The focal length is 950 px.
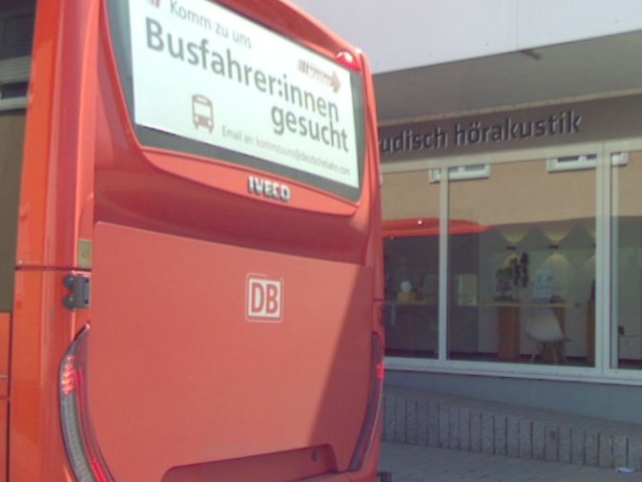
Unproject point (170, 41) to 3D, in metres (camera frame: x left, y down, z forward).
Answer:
(0.54, -0.69, 3.41)

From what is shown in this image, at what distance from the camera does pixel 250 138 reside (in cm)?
376

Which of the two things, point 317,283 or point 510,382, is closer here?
point 317,283

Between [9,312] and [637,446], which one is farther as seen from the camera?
[637,446]

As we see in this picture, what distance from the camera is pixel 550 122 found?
1010 centimetres

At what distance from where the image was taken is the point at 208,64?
3.58 meters

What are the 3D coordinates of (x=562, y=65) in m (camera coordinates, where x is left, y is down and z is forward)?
(-2.14, -1.52, 8.69)

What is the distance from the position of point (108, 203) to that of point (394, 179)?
2049mm

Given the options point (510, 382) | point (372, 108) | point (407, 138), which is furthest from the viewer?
point (510, 382)

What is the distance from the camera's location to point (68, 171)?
3.17m

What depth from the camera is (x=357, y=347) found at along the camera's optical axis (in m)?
4.44

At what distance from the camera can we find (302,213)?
4116 mm

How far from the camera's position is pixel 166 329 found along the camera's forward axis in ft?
10.8

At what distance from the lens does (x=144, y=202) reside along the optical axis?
3.30 m

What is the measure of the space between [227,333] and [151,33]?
110cm

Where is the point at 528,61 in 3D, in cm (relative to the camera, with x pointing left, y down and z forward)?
(-181, -152, 852)

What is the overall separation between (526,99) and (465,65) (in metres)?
1.89

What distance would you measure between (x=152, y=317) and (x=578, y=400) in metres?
7.46

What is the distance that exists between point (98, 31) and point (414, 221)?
7.59 ft

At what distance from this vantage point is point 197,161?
3.50 metres

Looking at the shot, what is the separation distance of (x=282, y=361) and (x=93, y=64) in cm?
141

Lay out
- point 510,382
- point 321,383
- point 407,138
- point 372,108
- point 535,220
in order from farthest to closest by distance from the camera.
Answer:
point 535,220 > point 510,382 > point 407,138 > point 372,108 > point 321,383

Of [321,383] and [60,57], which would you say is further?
[321,383]
